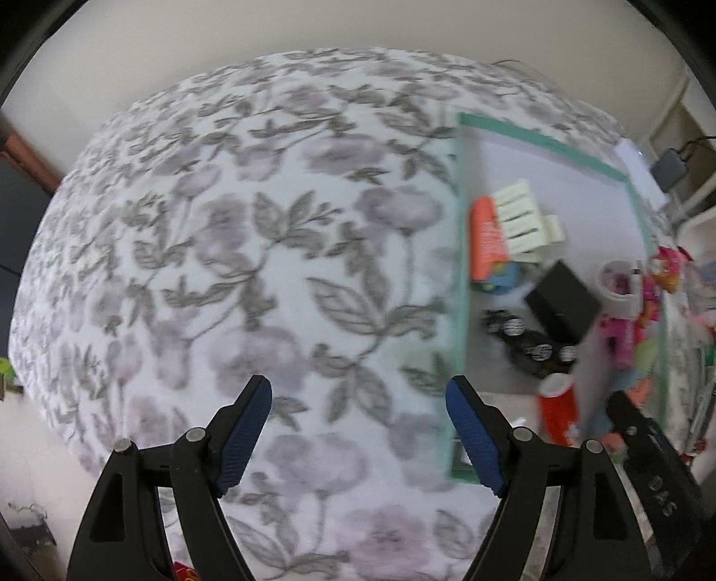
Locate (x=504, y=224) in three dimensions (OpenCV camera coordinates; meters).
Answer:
(0.098, -0.055, 0.158)

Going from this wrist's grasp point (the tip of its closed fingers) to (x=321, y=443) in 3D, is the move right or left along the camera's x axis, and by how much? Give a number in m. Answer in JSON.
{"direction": "left", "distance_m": 0.022}

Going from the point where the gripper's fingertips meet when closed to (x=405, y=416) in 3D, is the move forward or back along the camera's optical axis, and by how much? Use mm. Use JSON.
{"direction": "forward", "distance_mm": 33}

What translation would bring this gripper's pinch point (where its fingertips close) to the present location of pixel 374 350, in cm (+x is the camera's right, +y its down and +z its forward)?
(1.2, -0.7, 4.6)

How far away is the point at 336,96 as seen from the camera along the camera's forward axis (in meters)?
0.251

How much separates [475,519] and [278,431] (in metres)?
0.154

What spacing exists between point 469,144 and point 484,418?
24.4 cm

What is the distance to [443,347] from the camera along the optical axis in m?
0.174

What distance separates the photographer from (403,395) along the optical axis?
6.60 inches

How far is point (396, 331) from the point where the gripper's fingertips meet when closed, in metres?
0.058

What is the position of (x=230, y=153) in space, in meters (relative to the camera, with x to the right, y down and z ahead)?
(-0.135, -0.165, 0.239)

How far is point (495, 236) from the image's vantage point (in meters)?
0.164

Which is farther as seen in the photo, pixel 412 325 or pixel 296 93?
pixel 296 93

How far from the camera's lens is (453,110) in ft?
0.759

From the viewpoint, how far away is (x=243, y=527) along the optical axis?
14.4 centimetres

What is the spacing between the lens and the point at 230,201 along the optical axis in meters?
0.219

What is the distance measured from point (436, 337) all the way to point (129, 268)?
0.976 ft

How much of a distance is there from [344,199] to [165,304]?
0.177m

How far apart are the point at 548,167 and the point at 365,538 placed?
1.187 feet

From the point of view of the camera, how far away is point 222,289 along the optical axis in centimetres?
19.6

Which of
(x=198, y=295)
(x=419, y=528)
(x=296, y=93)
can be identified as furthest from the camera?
(x=296, y=93)

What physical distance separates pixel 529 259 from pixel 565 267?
3.0 cm

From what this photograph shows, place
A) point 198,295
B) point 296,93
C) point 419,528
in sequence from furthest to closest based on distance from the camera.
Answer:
1. point 296,93
2. point 198,295
3. point 419,528

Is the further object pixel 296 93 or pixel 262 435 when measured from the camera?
pixel 296 93

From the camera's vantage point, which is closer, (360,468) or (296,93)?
(360,468)

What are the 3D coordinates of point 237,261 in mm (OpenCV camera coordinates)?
(-94, -37, 202)

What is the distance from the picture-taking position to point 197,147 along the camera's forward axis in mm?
249
